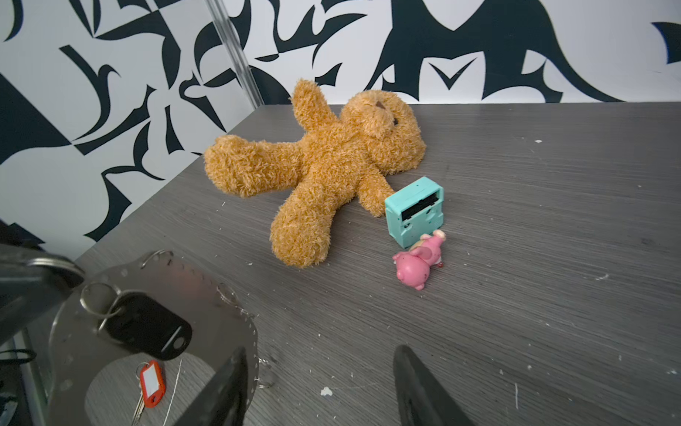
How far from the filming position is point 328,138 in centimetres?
35.4

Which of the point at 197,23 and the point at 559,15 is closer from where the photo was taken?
the point at 559,15

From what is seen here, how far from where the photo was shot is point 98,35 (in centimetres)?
49.7

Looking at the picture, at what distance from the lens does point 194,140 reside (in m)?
0.704

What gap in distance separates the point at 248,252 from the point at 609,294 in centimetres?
40.4

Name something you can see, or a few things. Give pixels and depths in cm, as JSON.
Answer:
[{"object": "grey curved strap", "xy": [198, 299], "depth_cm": 15.4}, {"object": "black fob", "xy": [148, 332], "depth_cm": 12.8}, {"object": "red tag", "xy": [152, 383], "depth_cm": 26.3}]

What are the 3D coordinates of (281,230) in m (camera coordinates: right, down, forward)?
(-0.067, 0.018, 0.271)

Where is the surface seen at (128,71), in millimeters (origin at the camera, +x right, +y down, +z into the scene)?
(-498, -312, 551)

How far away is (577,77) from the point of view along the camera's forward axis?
440 mm

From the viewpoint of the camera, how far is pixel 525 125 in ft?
1.379

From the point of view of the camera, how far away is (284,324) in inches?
11.09

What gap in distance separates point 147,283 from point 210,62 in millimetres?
773

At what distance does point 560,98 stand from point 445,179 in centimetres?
28.1

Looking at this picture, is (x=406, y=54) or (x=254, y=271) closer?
(x=254, y=271)

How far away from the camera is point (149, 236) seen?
0.464m

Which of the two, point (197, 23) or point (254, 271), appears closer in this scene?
point (254, 271)

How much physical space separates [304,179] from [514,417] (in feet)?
0.997

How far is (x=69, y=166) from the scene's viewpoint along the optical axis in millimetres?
492
